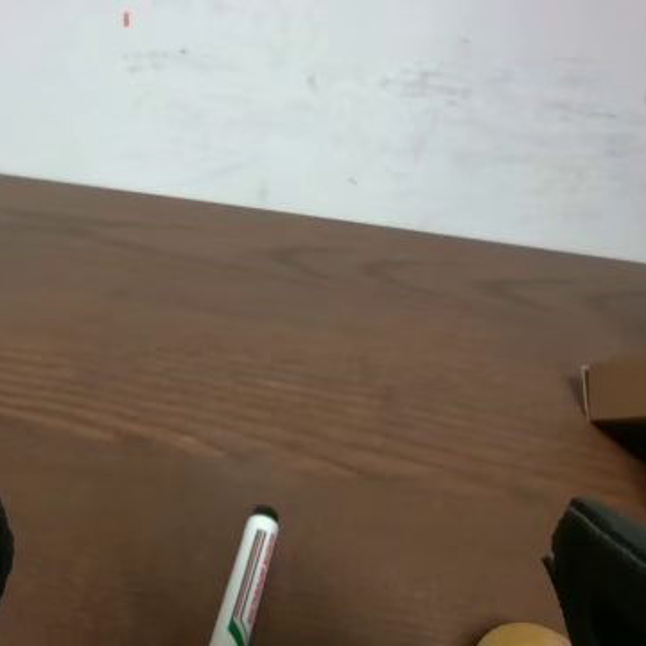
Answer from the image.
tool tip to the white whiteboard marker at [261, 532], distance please approximately 185 mm
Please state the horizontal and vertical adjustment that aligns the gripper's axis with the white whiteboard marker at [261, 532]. 6 mm to the left, then 133 mm down
